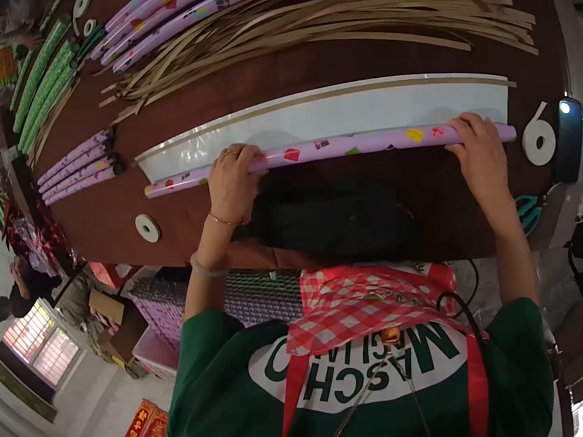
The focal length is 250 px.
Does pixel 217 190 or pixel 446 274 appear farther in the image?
pixel 446 274

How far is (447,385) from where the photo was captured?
0.143 m

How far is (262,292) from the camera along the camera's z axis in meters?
1.039

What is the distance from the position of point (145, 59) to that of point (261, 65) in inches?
9.21

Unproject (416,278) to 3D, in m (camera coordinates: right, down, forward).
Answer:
(0.228, 0.107, 0.402)

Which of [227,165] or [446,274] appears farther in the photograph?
[446,274]

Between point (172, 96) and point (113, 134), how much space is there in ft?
0.716

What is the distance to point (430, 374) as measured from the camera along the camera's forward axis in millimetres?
160

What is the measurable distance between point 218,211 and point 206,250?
0.202ft

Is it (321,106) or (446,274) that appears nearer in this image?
(321,106)

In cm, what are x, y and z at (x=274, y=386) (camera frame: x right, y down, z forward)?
(-1.7, 15.7, 19.4)

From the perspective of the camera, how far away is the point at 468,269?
1.258 metres

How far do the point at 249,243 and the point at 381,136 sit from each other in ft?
1.087

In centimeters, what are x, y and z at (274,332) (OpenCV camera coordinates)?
(-2.1, 13.4, 27.1)

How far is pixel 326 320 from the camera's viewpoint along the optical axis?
0.894ft

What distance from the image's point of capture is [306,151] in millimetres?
361

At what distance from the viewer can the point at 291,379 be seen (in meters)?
0.192

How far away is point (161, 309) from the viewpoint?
4.082ft

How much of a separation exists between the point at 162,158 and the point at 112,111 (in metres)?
0.191

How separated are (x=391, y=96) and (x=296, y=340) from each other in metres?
0.339

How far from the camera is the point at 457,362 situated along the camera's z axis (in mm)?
162
